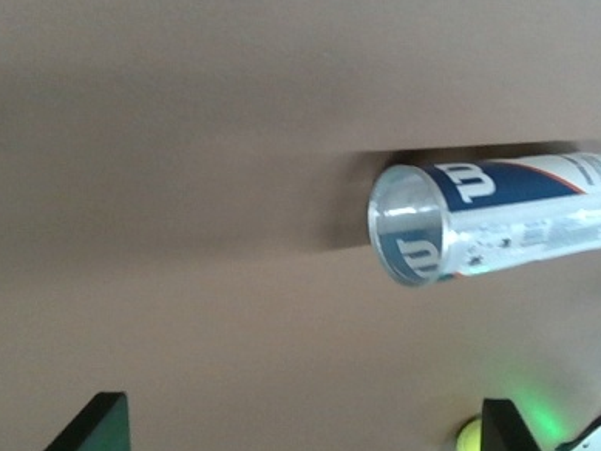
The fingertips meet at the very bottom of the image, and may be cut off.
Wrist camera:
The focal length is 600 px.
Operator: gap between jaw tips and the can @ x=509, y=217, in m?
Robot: 0.238 metres
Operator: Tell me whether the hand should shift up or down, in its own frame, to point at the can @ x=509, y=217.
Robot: up
